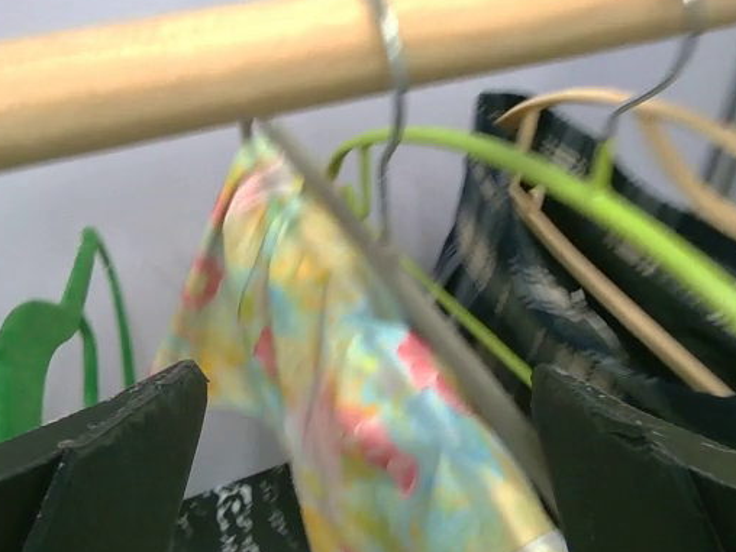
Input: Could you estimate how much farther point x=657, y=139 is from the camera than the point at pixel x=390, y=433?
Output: 59 millimetres behind.
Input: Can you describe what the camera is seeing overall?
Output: Several hangers are gathered around a light wooden rail in front of a pale wall, with brightly patterned fabric in the middle and dark patterned fabric to the right. Two dark gripper fingers come in from the lower left and lower right. The picture is somewhat blurry.
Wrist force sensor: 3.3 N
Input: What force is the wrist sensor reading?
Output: 3.3 N
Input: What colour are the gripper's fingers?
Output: They are dark grey to black.
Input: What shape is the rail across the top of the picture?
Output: It is a long, straight, rounded bar.
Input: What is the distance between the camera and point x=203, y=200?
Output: Somewhere near 463 millimetres.
